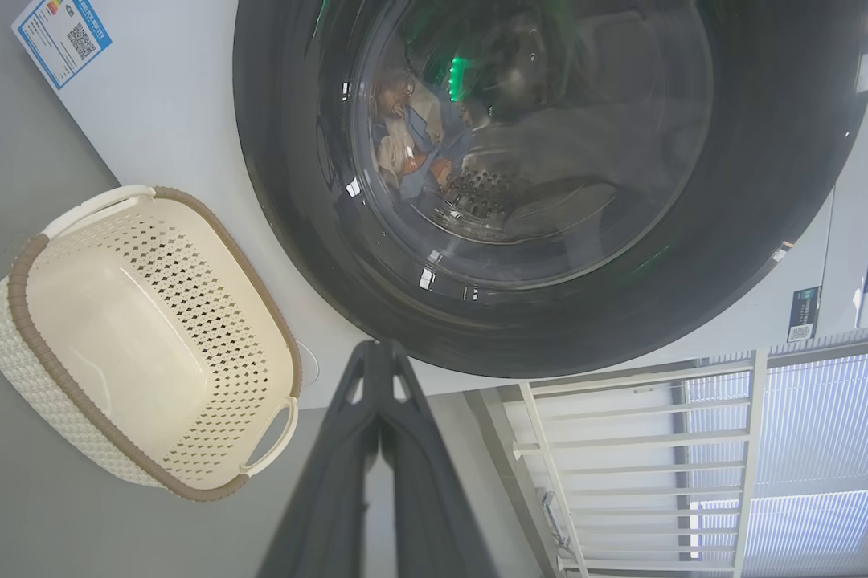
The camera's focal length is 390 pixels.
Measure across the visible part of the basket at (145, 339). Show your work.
True size ~ 27.9 cm
Edges: (51, 224), (255, 473)
Size in the image = sqrt((255 - 51)**2 + (473 - 224)**2) = 322 px
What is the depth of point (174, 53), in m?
0.347
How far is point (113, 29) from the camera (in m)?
0.347
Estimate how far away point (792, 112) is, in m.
0.239
